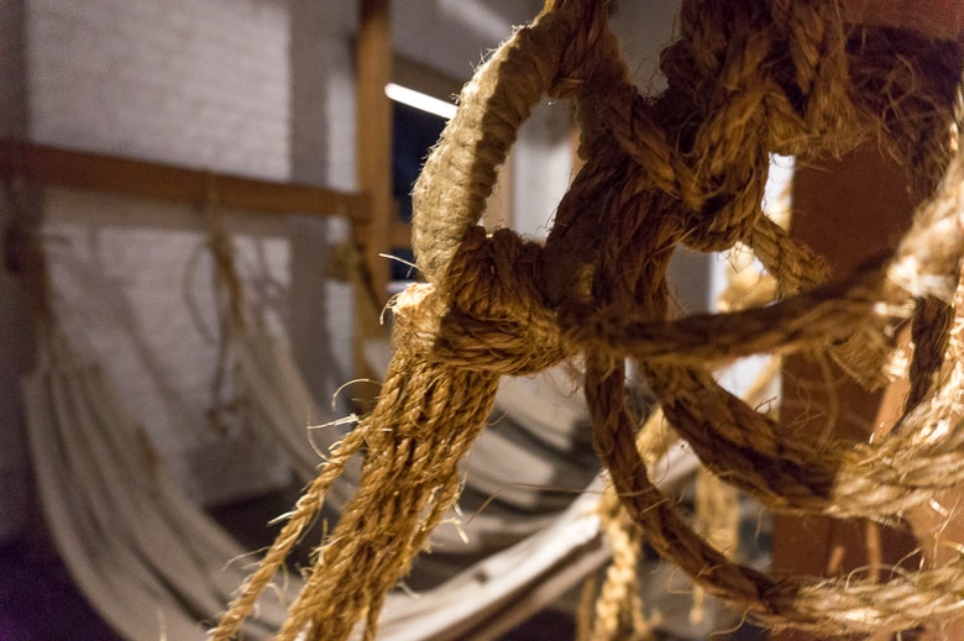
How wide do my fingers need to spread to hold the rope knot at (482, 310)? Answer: Roughly 2.6 inches.
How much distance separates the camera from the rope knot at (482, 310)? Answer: Depth: 11.2 inches.
